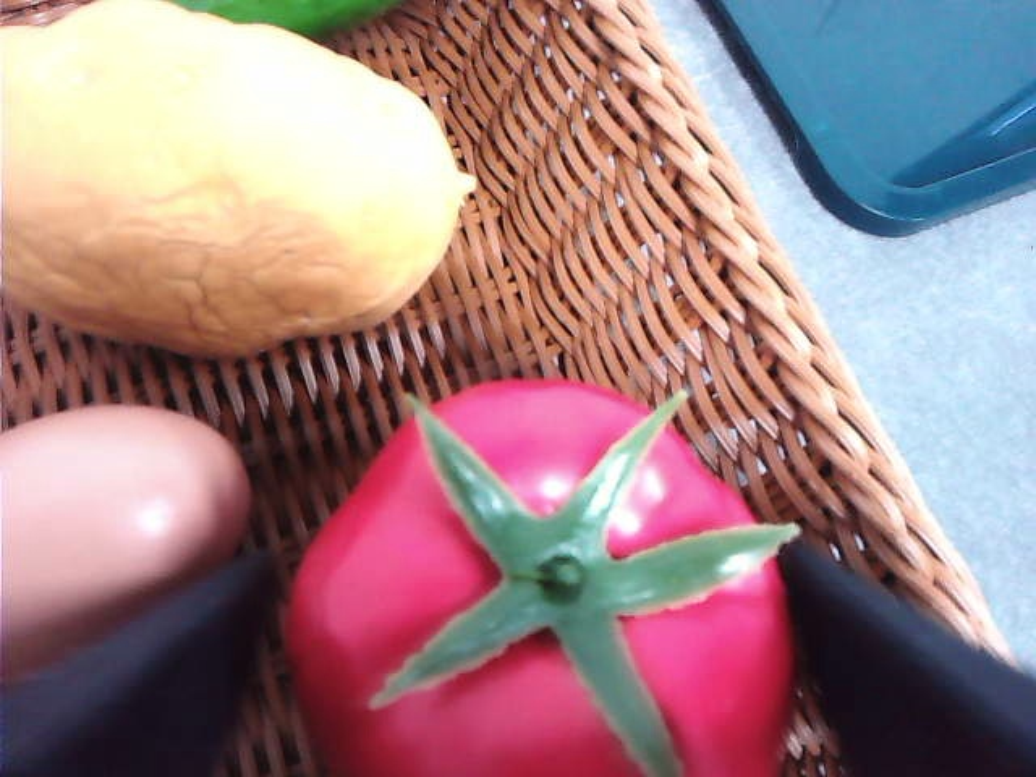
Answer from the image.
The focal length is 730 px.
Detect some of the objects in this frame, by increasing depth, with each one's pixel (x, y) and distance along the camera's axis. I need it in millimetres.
brown egg: [106, 512]; 124 mm
yellow potato: [175, 178]; 125 mm
brown wicker basket: [609, 235]; 165 mm
teal plastic tray: [902, 117]; 240 mm

